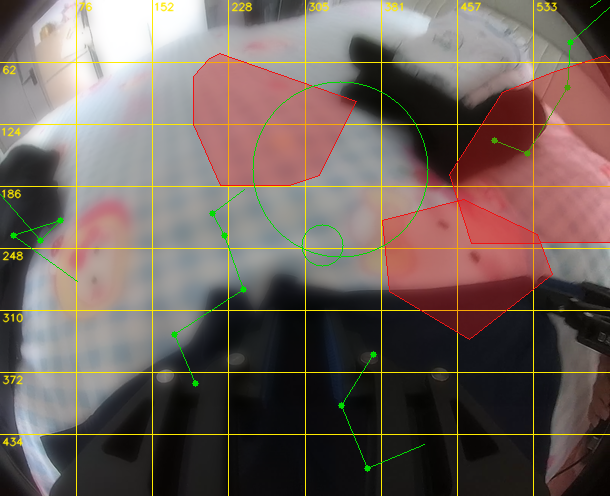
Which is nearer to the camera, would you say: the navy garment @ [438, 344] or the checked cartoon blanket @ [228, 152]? the navy garment
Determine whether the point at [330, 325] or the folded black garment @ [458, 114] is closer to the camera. the point at [330, 325]
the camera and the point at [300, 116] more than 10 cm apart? yes
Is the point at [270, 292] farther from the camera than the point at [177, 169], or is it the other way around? the point at [177, 169]
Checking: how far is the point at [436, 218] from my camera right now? 16.3 cm
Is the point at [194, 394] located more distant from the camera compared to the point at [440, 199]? no
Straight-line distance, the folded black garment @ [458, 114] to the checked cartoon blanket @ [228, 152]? 22.3 cm
